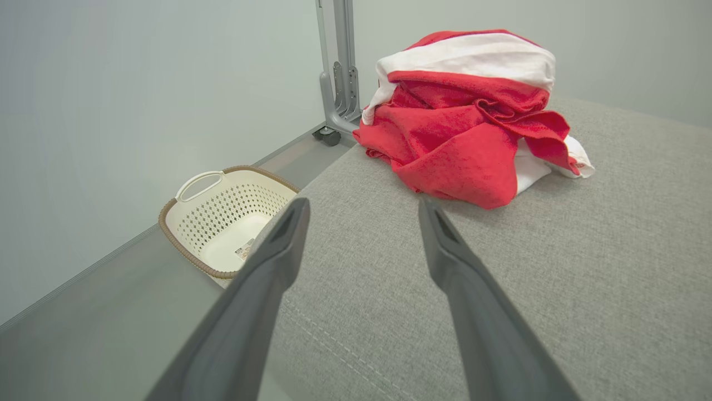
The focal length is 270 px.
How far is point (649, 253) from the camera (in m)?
0.185
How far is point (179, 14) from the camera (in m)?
0.526
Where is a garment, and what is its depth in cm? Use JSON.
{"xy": [472, 117], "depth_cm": 21.1}
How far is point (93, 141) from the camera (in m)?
0.498
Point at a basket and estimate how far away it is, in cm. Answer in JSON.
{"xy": [195, 215], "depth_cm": 62.3}
